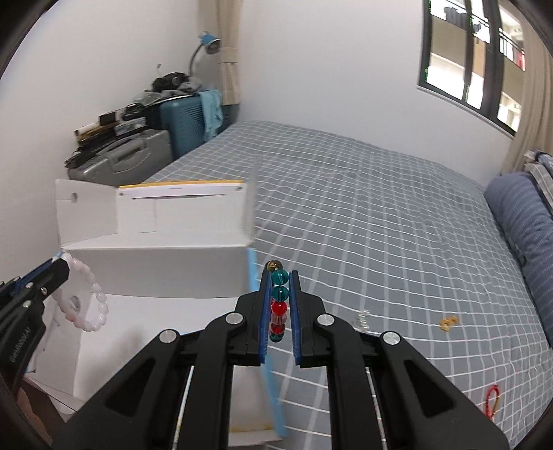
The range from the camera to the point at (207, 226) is 477 millimeters.
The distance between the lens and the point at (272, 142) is 951 millimeters.
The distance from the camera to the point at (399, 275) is 412 millimeters.
